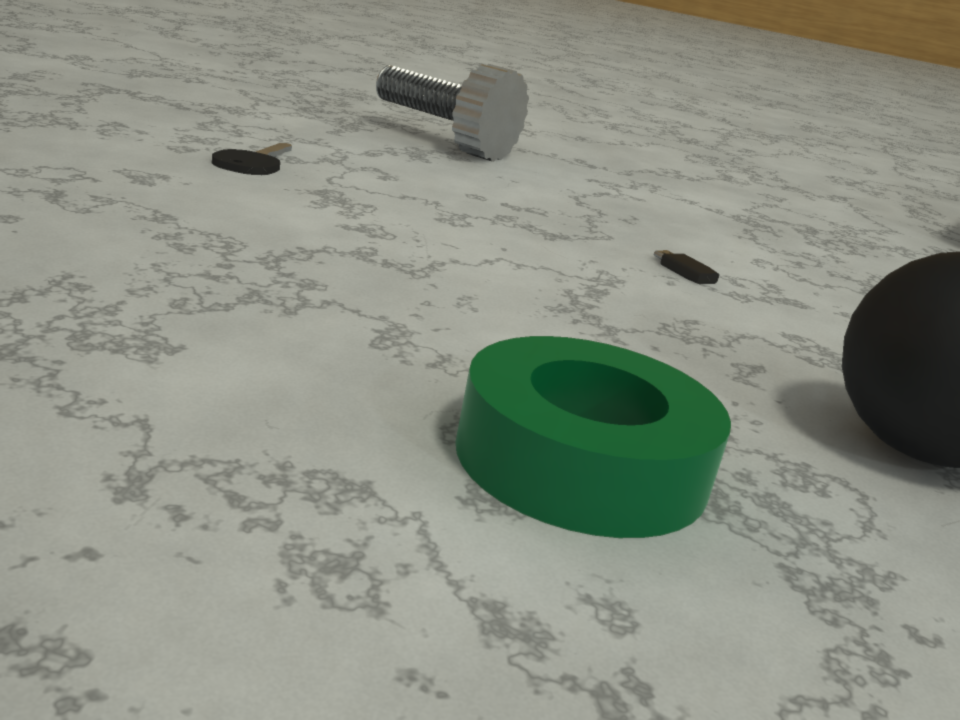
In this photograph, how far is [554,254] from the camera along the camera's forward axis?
0.374 metres

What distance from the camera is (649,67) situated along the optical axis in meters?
1.162

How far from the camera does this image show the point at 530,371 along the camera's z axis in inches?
8.63

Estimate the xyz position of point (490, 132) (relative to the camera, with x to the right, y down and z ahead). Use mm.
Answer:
(5, -119, 497)

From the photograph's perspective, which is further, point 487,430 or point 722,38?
point 722,38

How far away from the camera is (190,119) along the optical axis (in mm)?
476

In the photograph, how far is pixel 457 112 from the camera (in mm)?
489

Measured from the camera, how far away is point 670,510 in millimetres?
199

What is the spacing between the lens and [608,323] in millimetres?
313

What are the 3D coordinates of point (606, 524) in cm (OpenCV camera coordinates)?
(2.6, 3.4, 19.5)

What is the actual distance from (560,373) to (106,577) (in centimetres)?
11.3

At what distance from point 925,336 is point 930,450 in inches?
1.21

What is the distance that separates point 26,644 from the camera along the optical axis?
5.61 inches

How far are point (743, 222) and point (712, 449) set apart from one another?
30.9cm

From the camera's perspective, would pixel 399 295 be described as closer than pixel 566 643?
No

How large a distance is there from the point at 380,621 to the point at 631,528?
61 mm

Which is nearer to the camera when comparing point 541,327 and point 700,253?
point 541,327
